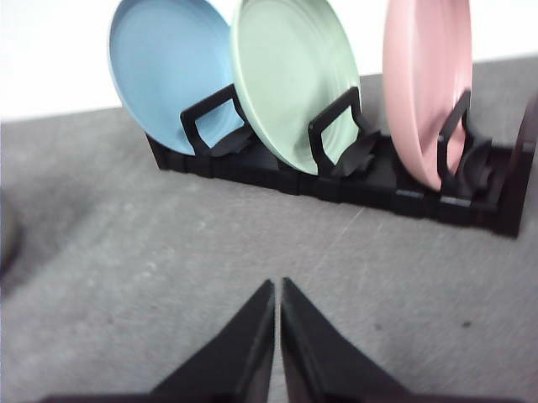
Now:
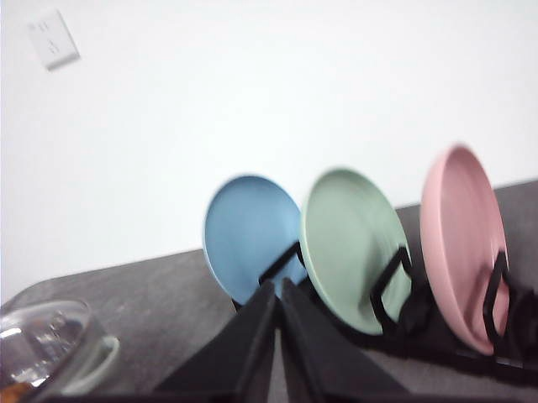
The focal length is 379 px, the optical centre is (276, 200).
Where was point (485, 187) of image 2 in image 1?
[463, 14]
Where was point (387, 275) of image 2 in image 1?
[331, 115]
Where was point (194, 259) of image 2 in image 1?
[115, 114]
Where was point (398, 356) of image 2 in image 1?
[332, 201]
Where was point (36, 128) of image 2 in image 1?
out of view
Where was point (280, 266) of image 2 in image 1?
[210, 108]
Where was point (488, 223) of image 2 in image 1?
[457, 62]
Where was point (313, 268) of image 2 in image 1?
[242, 78]
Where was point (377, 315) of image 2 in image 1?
[315, 154]
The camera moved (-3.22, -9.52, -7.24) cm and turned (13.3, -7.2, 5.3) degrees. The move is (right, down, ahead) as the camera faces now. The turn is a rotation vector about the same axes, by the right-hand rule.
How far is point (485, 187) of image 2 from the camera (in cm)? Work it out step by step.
Same point in image 1: (463, 14)
Lens distortion: small
Corrected for the turn = (463, 14) rotated by (-13.3, 7.2, -5.3) degrees = (492, 87)
Shift in y = 87 - 187 = -100 px
Pixels from centre = 87 - 200 = -113 px
Depth = (focal length * move down - pixels from centre * move ahead) / shift = (379 * (-9.52) - (-113) * (-7.24)) / (-100) = (-3608.08 - 818.12) / (-100) = -4426.2 / (-100) = 44.3 cm
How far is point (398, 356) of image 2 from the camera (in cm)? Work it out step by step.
Same point in image 1: (332, 201)
Lens distortion: small
Corrected for the turn = (332, 201) rotated by (-13.3, 7.2, -5.3) degrees = (388, 284)
Shift in y = 284 - 356 = -72 px
Pixels from centre = 284 - 200 = 84 px
Depth = (focal length * move down - pixels from centre * move ahead) / shift = (379 * (-9.52) - 84 * (-7.24)) / (-72) = (-3608.08 - (-608.16)) / (-72) = -2999.92 / (-72) = 41.7 cm
